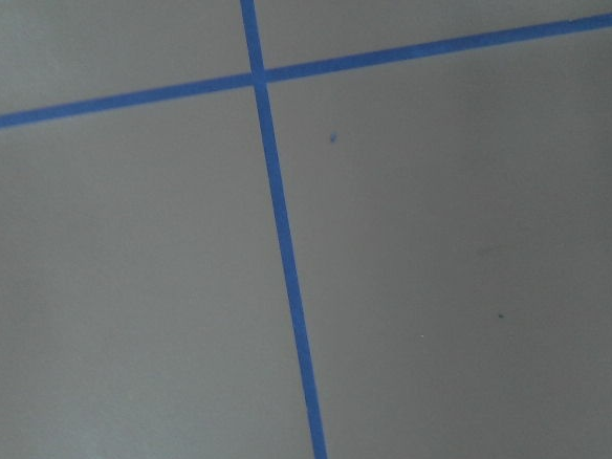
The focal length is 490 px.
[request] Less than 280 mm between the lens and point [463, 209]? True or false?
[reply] false
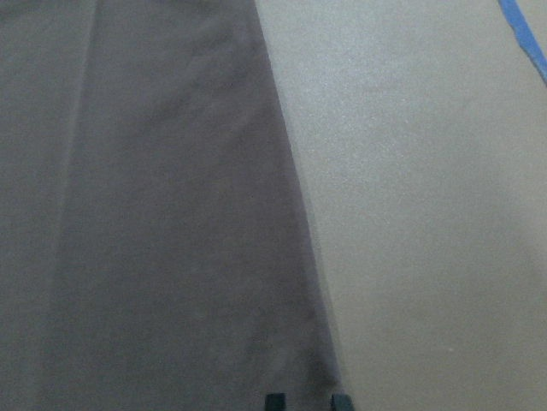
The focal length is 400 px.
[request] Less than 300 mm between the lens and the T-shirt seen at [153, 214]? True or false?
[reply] true
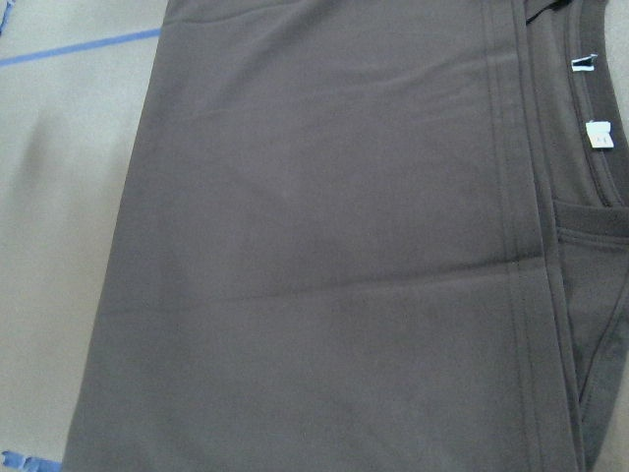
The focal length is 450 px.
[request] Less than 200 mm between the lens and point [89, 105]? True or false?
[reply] false
